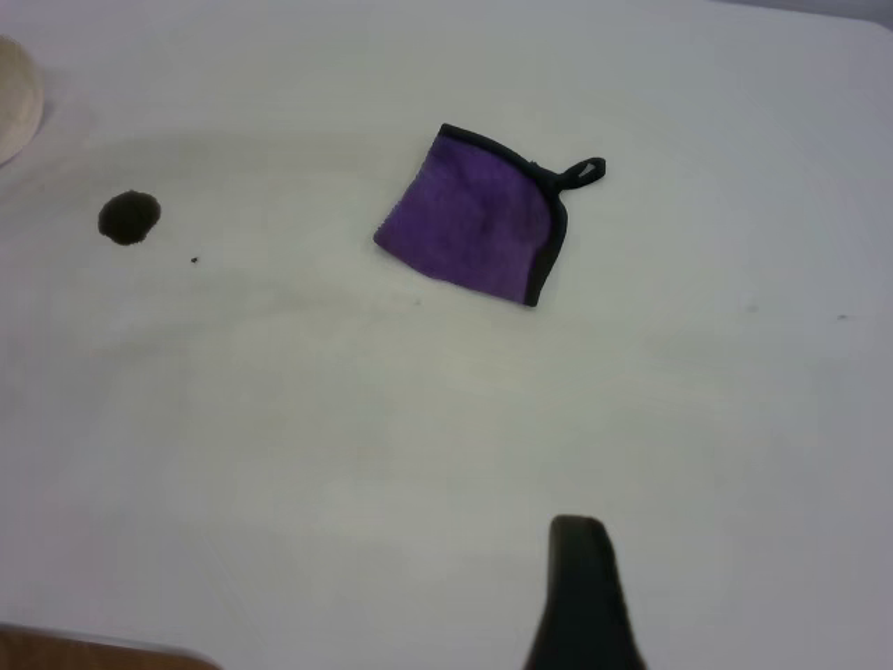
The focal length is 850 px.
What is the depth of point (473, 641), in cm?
45.3
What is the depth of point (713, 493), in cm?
49.9
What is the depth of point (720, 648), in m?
0.455
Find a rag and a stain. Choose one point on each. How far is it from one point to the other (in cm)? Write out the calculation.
Rag: pixel (475, 231), depth ≈ 58.3 cm
Stain: pixel (127, 217), depth ≈ 58.9 cm
Difference across the image ≈ 23.9 cm
Depth difference = 58.9 - 58.3 = 0.6 cm
Distance = √(difference across the image² + depth difference²) = √(23.9² + 0.6²) = 23.9 cm
